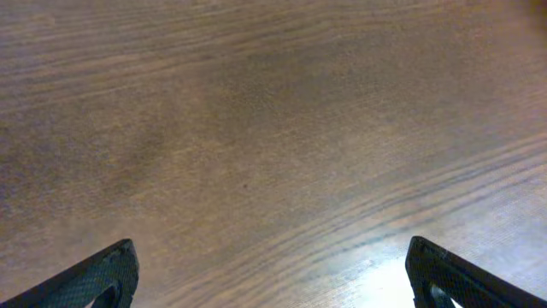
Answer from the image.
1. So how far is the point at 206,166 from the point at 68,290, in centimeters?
about 12.8 cm
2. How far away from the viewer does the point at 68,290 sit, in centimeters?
about 6.5 cm
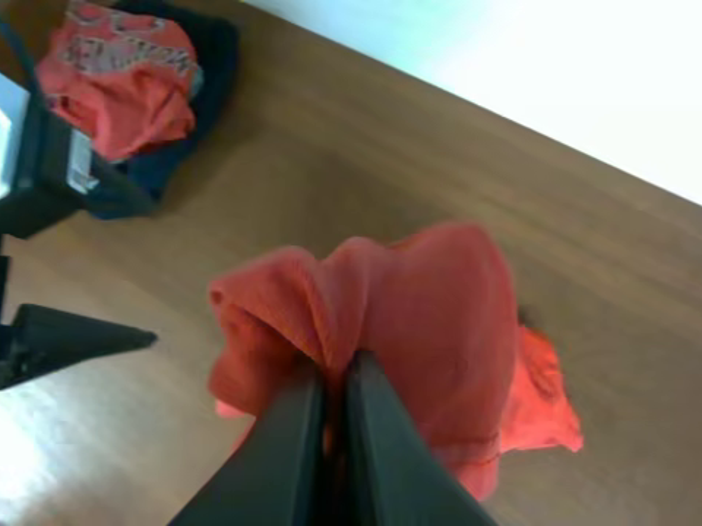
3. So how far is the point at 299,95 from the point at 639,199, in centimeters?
about 44.2 cm
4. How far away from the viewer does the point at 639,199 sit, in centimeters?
about 55.3 cm
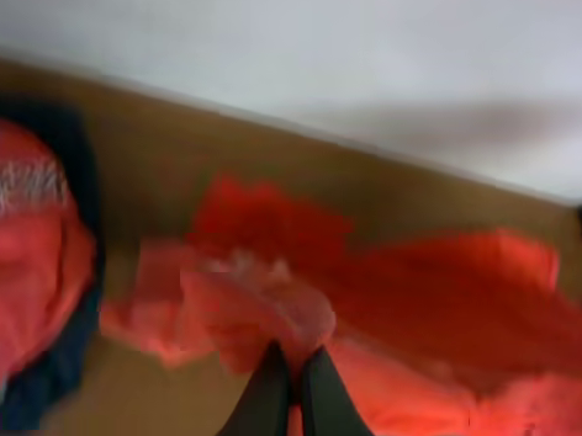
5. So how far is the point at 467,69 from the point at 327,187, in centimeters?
about 22.7 cm
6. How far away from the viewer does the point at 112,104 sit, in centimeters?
about 49.1 cm
